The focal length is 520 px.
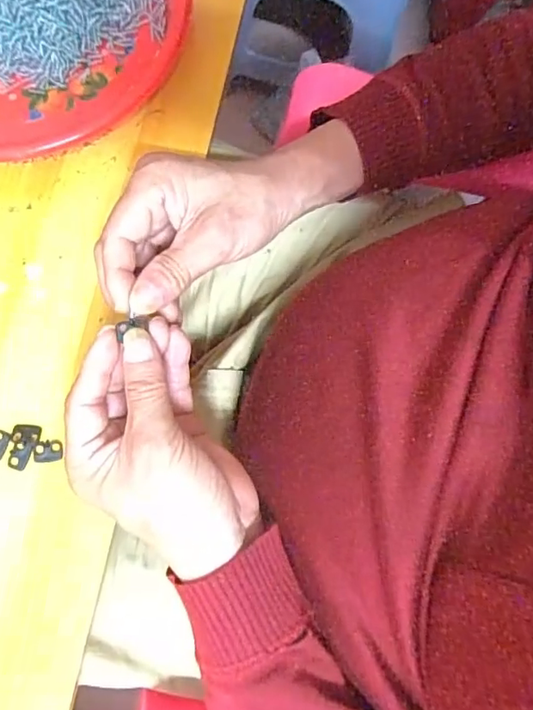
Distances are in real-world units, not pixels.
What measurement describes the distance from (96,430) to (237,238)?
0.126m

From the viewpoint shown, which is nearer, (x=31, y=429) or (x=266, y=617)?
(x=266, y=617)

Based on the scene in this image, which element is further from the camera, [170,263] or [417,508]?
[170,263]

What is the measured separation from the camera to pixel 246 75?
2.724 feet

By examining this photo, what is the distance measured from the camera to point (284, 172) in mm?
289

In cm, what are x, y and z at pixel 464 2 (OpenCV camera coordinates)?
(29.5, -53.8, 79.3)

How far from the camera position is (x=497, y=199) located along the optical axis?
0.296 m

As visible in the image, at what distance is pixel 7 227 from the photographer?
336mm

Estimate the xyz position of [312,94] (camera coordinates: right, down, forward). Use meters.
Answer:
(0.035, -0.211, 0.412)

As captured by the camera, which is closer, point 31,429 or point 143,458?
point 143,458

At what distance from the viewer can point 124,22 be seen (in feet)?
1.176

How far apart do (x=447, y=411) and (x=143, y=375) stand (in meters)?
0.145

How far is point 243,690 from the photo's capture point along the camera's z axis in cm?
26.1

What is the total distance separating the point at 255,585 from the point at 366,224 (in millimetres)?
268

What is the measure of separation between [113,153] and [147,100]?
0.047 m

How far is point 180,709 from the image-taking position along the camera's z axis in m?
0.330

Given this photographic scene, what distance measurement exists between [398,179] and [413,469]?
0.233 meters

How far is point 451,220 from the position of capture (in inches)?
11.77

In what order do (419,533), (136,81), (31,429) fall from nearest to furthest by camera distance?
1. (419,533)
2. (31,429)
3. (136,81)

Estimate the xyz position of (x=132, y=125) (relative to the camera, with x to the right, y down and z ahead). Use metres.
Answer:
(-0.097, -0.166, 0.355)

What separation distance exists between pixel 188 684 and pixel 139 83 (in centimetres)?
40.8

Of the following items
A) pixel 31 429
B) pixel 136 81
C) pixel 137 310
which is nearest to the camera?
pixel 137 310

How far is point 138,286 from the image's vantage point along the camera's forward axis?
0.271m
